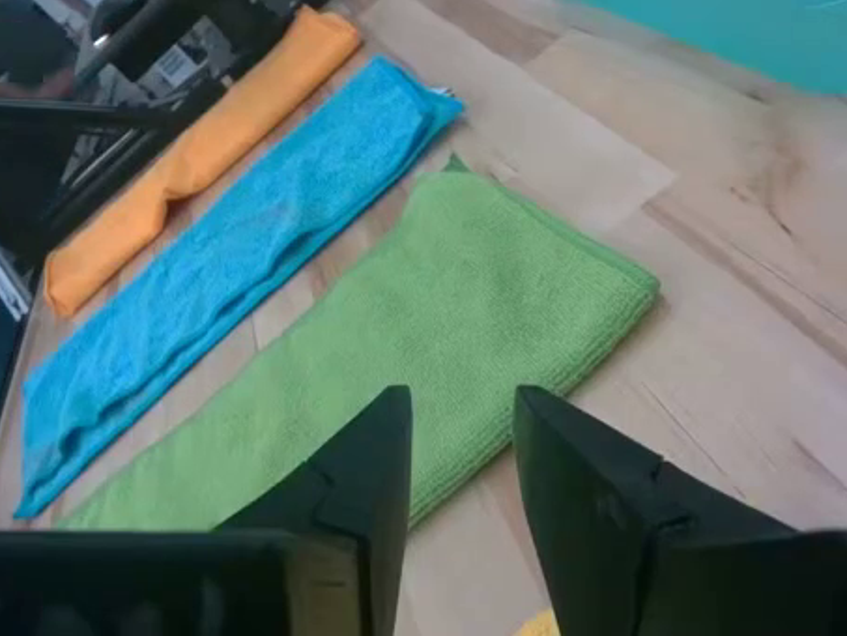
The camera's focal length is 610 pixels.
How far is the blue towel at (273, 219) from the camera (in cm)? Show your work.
True size: about 39.1 cm
Endpoints: (23, 454), (419, 84)
Size in pixels = sqrt((419 - 23)^2 + (454 - 84)^2) = 542 px
Depth = focal length * true size / size in pixels = 610 * 39.1 / 542 = 44.0 cm
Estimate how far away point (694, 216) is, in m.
0.23
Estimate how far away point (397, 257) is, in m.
0.32
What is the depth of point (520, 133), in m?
0.33
